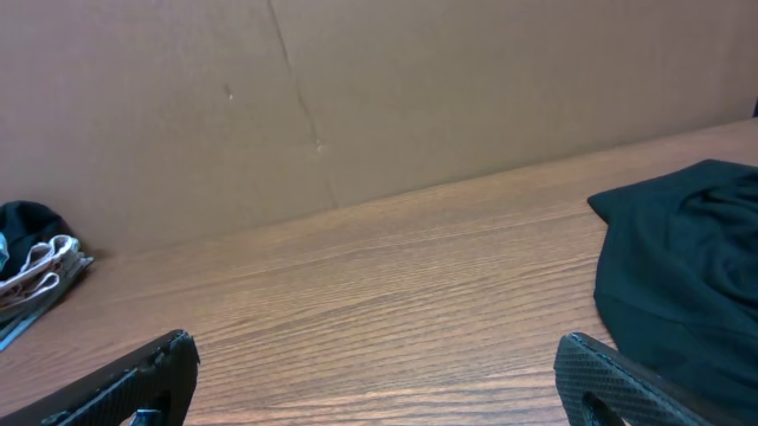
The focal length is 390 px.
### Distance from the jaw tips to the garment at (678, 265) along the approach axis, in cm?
Approximately 20.0 cm.

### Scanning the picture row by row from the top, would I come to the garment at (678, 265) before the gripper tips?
Yes.

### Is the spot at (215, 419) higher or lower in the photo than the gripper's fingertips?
The spot at (215, 419) is lower in the photo.

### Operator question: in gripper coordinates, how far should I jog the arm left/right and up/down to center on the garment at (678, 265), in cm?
Shift 25.1 cm to the right and 10.2 cm down.

